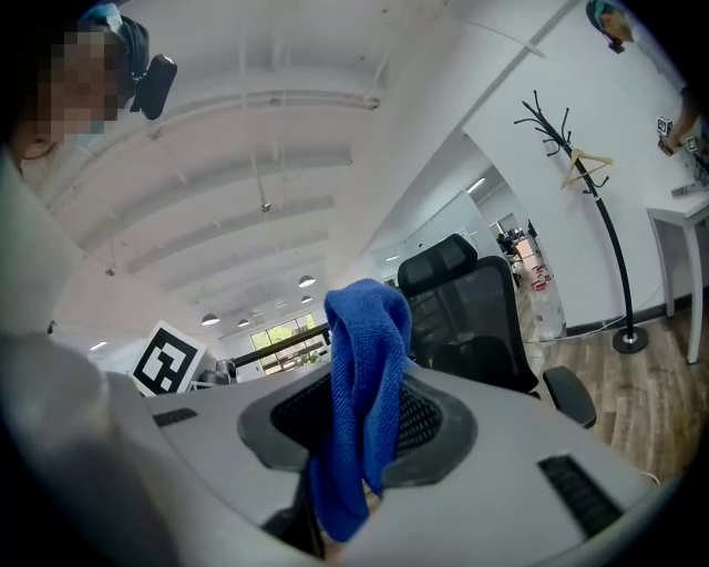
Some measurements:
- How far is the point at 329,207 from the blue cloth at pixel 366,332, in centimeters?
- 438 centimeters
- Which is closest to the camera between the point at 247,260 and the blue cloth at pixel 366,332?
- the blue cloth at pixel 366,332
- Checking: how far is the point at 225,236 from my camera right now, in centimeters?
- 319 centimeters
- nearer the camera? the point at 329,207 or the point at 412,142
- the point at 412,142
- which is nearer, the point at 283,218 or the point at 279,197
- the point at 279,197
- From this vantage point, how far off is the point at 482,245, in centimeters?
- 306 centimeters
